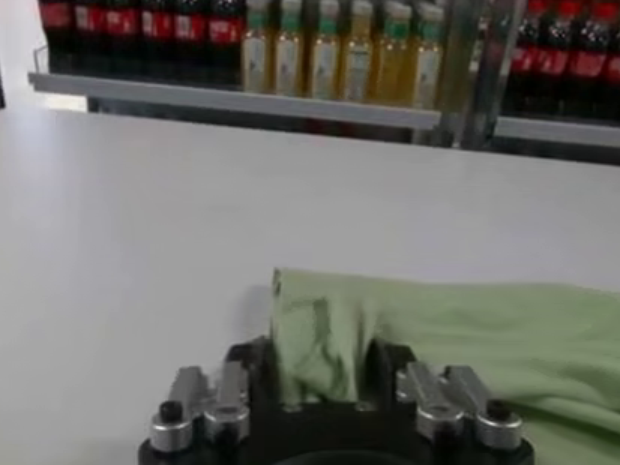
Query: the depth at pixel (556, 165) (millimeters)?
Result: 551 millimeters
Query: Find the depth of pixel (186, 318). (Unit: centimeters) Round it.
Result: 26 centimeters
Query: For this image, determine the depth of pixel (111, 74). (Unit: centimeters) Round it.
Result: 106 centimeters
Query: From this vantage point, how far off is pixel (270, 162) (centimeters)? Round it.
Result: 48 centimeters
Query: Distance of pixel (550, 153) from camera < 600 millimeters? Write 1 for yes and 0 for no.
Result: 0
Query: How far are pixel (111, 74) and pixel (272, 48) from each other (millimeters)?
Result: 357 millimeters
